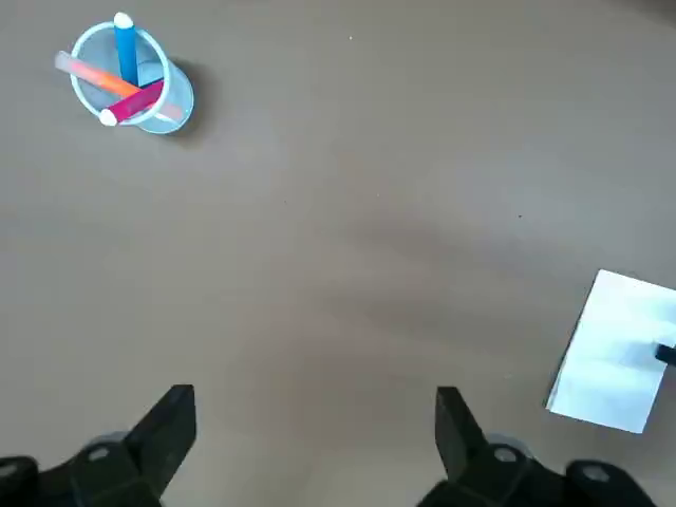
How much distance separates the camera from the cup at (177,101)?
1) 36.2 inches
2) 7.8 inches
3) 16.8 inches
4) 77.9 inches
3
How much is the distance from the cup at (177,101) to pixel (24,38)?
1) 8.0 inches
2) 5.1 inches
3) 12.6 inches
1
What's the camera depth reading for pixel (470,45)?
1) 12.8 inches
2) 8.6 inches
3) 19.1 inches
3
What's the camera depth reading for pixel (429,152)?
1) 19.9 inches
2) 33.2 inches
1
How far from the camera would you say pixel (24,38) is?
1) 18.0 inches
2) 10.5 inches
1
